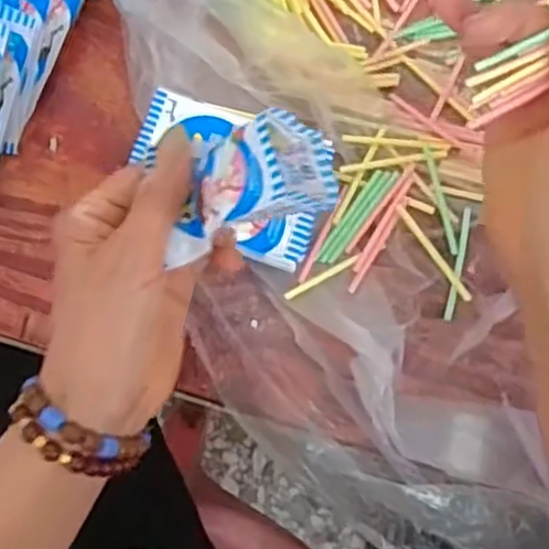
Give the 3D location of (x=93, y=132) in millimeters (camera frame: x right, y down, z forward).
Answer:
(-107, -84, 426)

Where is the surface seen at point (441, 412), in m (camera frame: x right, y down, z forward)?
(0.085, 0.068, 0.406)

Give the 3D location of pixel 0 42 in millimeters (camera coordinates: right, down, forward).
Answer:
(-150, -126, 386)

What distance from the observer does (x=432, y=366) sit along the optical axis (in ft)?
1.343

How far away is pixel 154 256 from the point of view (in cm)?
31.5

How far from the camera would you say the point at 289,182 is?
0.295 meters

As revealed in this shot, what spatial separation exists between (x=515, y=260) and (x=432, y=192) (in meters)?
0.097

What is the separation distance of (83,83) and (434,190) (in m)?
0.212

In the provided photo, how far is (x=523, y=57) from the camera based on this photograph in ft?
1.040

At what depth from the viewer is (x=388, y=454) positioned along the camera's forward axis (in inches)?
14.84

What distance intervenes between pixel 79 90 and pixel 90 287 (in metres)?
0.169

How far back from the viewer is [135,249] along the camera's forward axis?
31.1 cm

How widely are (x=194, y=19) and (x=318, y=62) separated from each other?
0.238 ft

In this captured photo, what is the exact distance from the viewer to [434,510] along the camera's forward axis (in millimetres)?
366

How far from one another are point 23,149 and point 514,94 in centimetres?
26.9

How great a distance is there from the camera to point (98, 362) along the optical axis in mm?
303

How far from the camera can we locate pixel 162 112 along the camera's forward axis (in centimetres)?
40.5
